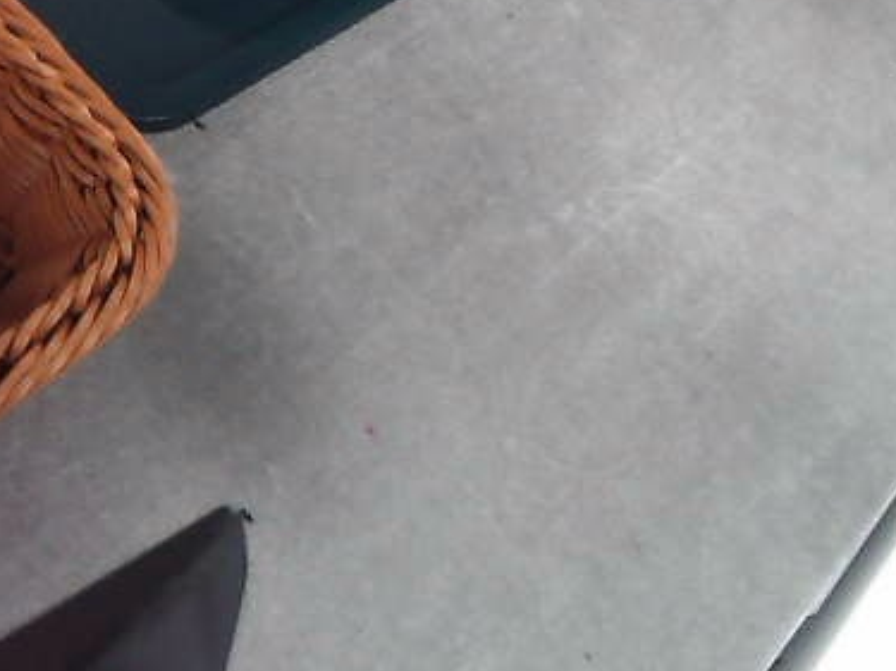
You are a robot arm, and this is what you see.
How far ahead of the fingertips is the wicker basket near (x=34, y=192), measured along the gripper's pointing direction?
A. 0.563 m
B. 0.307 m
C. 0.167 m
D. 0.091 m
C
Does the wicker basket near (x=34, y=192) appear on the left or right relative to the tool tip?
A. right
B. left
B
